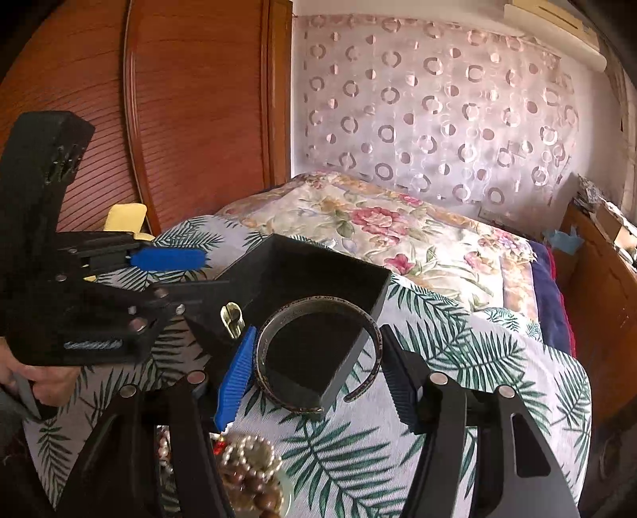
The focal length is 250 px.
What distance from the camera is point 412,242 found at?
88.0 centimetres

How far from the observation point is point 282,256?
254 mm

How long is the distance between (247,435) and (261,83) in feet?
4.329

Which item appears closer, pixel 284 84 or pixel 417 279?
pixel 417 279

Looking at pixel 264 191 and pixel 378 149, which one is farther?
pixel 378 149

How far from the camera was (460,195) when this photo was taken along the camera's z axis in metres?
1.612

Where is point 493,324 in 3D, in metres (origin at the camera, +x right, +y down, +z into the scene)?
(0.197, 0.062, 0.217)

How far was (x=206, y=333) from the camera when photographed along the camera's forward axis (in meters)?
0.163

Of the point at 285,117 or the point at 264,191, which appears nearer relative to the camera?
the point at 264,191

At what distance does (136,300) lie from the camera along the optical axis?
0.289ft

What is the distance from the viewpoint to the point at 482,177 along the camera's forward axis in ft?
4.700

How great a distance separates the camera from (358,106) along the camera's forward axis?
1.623 metres

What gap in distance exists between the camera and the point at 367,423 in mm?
154

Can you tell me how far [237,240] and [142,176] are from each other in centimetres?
66.2

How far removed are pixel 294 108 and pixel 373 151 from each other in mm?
835

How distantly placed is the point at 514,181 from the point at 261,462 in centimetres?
204.8

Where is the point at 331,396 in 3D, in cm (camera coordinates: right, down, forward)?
(0.9, 8.2, 14.4)
